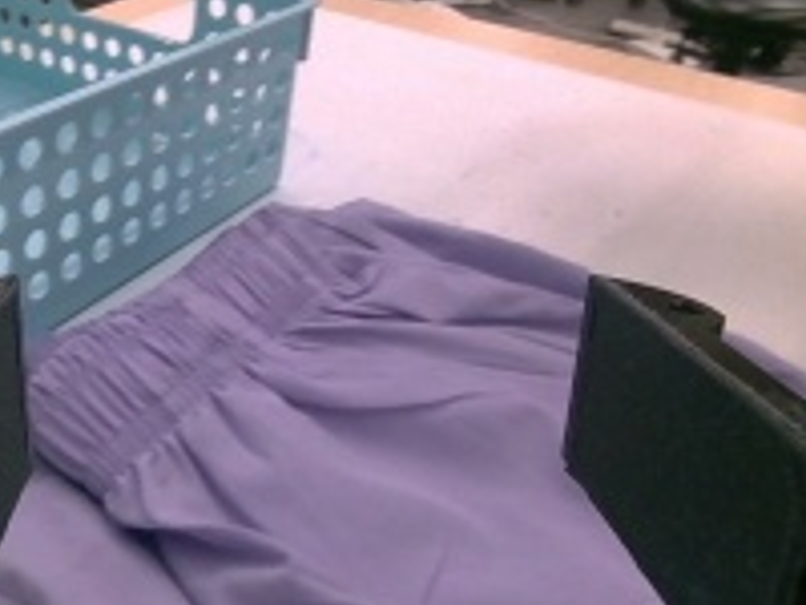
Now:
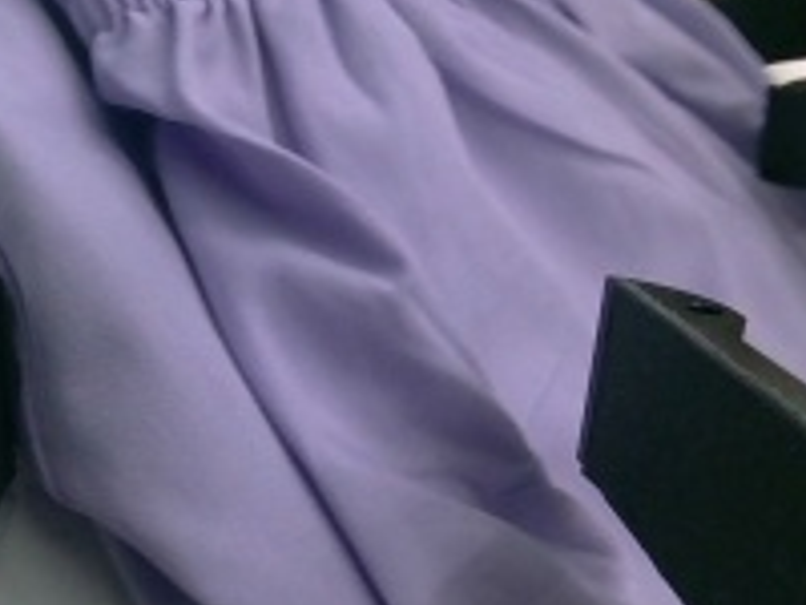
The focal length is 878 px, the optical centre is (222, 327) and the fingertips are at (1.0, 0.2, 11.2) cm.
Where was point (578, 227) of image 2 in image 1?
[438, 457]
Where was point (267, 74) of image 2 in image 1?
[201, 473]
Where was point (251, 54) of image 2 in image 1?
[188, 466]
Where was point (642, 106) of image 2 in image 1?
[470, 348]
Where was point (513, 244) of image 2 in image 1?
[386, 494]
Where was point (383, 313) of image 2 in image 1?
[284, 586]
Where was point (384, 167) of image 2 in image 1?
[280, 494]
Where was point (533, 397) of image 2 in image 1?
[422, 588]
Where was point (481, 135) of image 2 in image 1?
[352, 429]
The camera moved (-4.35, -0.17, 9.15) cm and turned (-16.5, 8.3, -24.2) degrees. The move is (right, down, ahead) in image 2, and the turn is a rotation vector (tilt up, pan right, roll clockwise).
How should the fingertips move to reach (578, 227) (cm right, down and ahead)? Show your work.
Match in image 1: (438, 457)
Lens distortion: small
Without the rotation = (438, 457) rotated by (16.5, -8.3, 24.2) degrees = (290, 258)
Shift in x = 290 − 578 = -288 px
Pixels from centre = 290 − 222 = 68 px
Depth = (focal length × move right − pixels from centre × move ahead) / shift = (878 × (-4.35) − 68 × 9.15) / (-288) = (-3819.3 − 622.2) / (-288) = -4441.5 / (-288) = 15.4 cm
Right of the camera = (x − centre x) × depth / focal length = (578 − 222) × 15.4 / 878 = 6.2 cm
Down from the camera = (y − centre y) × depth / focal length = (227 − 327) × 15.4 / 878 = -1.8 cm
From the fingertips = (right, down, depth) − fingertips = (6.2, -1.8, 15.4) − (1.0, 0.2, 11.2) = (5.2, -2.0, 4.2) cm
Would closing now pinch that exact spot? no
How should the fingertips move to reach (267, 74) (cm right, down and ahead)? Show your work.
Match in image 1: (201, 473)
Lens distortion: small
Without the rotation = (201, 473) rotated by (16.5, -8.3, 24.2) degrees = (70, 177)
Shift in x = 70 − 267 = -197 px
Pixels from centre = 70 − 222 = -152 px
Depth = (focal length × move right − pixels from centre × move ahead) / shift = (878 × (-4.35) − (-152) × 9.15) / (-197) = (-3819.3 − (-1390.8)) / (-197) = -2428.5 / (-197) = 12.3 cm
Right of the camera = (x − centre x) × depth / focal length = (267 − 222) × 12.3 / 878 = 0.6 cm
Down from the camera = (y − centre y) × depth / focal length = (74 − 327) × 12.3 / 878 = -3.5 cm
From the fingertips = (right, down, depth) − fingertips = (0.6, -3.5, 12.3) − (1.0, 0.2, 11.2) = (-0.4, -3.7, 1.1) cm
Would closing now pinch that exact spot? no
